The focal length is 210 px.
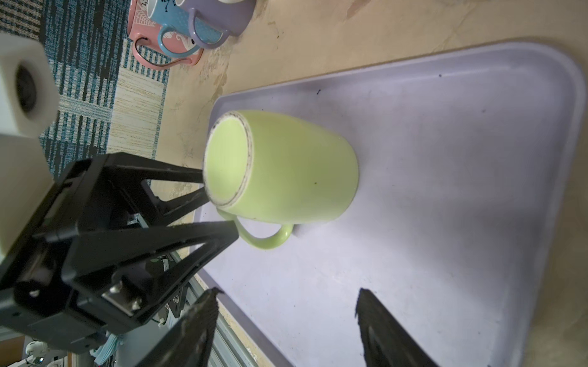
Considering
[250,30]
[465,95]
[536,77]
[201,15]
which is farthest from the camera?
[250,30]

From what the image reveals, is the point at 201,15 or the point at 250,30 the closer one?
the point at 201,15

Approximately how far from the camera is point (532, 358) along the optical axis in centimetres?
11.4

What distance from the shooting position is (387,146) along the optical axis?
0.168 metres

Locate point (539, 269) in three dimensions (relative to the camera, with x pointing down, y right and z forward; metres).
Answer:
(0.038, 0.117, 0.106)

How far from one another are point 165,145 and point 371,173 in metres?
0.550

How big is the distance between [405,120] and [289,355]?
0.230 metres

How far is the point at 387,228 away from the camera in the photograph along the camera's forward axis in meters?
0.163

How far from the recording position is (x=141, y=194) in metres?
0.158

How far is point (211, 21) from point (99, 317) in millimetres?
342

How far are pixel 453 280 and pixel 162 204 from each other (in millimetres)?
218

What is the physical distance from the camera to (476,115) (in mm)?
134

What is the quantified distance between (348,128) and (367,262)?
10.6cm

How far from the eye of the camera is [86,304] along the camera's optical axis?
0.331ft

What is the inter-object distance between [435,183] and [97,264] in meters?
0.193

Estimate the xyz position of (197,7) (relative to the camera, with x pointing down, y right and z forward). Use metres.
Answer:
(-0.221, -0.129, 0.279)

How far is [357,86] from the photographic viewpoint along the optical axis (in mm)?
188

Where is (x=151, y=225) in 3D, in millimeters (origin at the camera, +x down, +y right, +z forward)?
(32, -118, 174)

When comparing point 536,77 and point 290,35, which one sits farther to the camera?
point 290,35

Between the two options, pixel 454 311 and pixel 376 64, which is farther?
pixel 376 64

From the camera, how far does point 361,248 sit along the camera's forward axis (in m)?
0.175

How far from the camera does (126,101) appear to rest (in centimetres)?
58.5

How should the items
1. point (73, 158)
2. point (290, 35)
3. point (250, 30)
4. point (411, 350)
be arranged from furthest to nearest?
point (73, 158) > point (250, 30) > point (290, 35) > point (411, 350)
